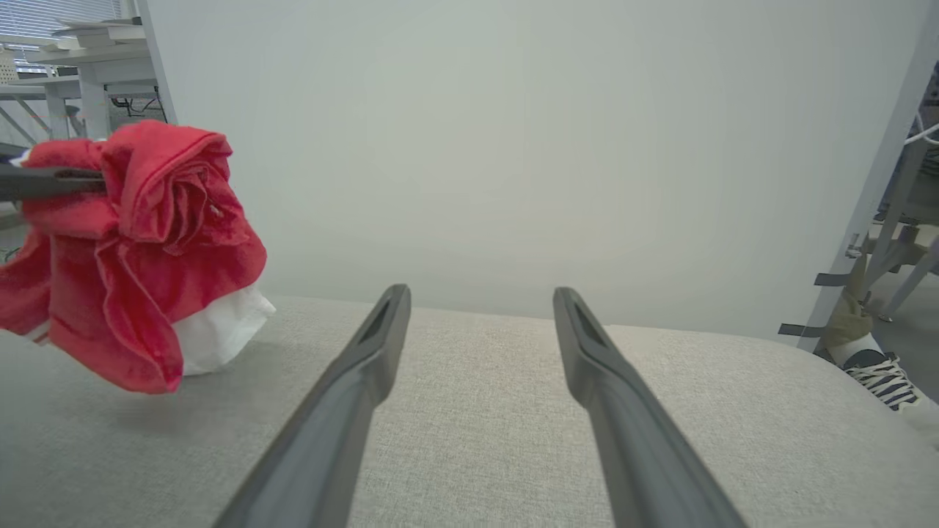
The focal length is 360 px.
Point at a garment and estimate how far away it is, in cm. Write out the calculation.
Location: (147, 250)
Edge pixels: (109, 136), (149, 394)
Size in pixels = √((149 − 109)² + (394 − 136)²) = 261 px
Real size ≈ 17.2 cm
Depth = focal length × real size ÷ size in pixels = 360 × 17.2 ÷ 261 = 23.7 cm
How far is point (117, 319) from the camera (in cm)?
21.8
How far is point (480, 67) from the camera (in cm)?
54.0
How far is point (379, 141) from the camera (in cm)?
62.6
